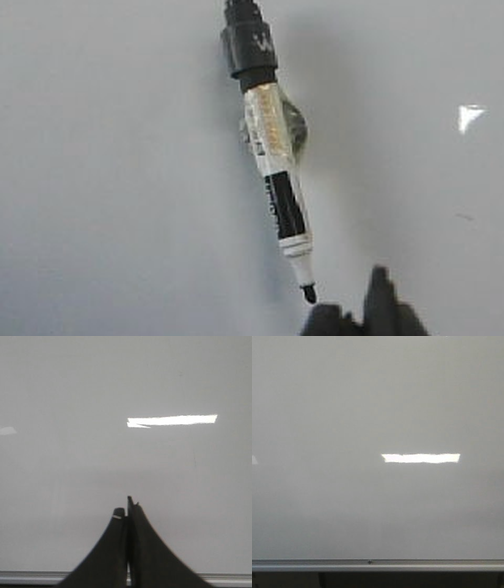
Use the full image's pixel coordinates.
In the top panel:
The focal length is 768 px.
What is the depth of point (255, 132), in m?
0.34
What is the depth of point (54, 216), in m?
0.36
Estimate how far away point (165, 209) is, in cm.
36.2
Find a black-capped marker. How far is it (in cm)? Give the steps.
Location: (271, 165)
Edge pixels: (254, 154), (290, 145)
Span in the image = √((290 - 254)² + (154 - 145)²) = 37 px
True span ≈ 1.6 cm
Depth = focal length · true span / span in the image = 768 · 1.6 / 37 = 33.2 cm
